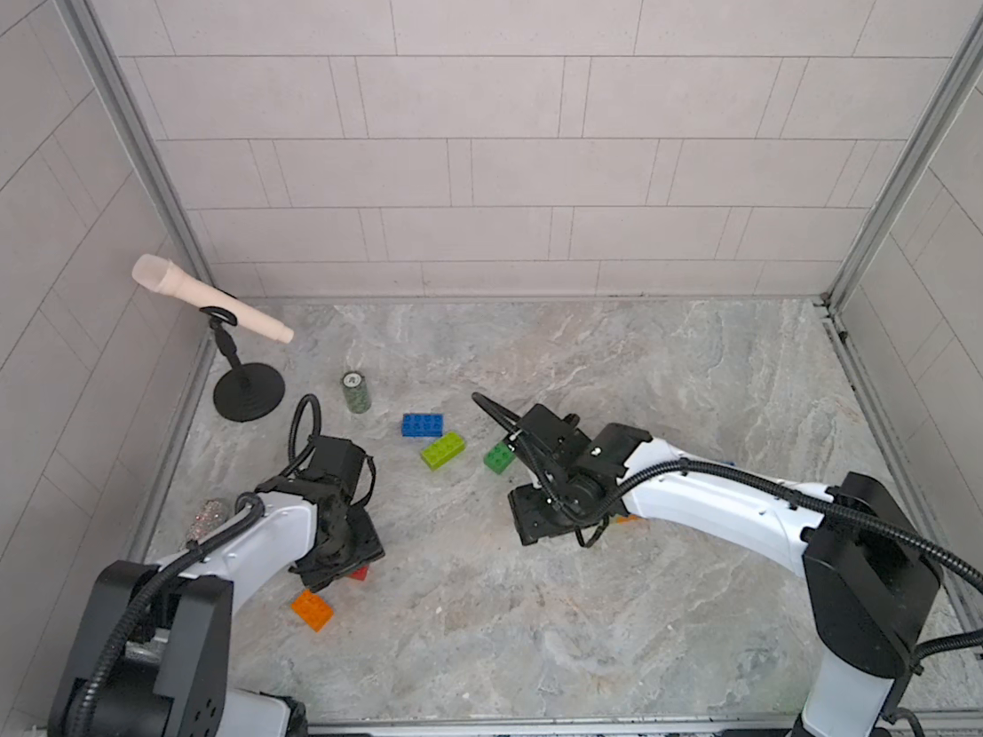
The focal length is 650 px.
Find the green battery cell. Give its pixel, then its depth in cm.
(354, 384), 101.1 cm
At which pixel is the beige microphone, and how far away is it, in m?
(160, 273), 0.843 m
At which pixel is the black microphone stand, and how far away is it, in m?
(249, 392), 1.057 m
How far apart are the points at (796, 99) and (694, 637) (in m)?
0.77
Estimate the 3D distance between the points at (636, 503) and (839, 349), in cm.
75.7
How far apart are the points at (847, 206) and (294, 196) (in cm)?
91.9
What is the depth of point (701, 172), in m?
1.04
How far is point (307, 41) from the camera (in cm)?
88.7
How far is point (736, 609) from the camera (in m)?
0.86
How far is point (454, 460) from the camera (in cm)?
99.4
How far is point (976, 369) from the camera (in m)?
0.90
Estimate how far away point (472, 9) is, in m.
0.86
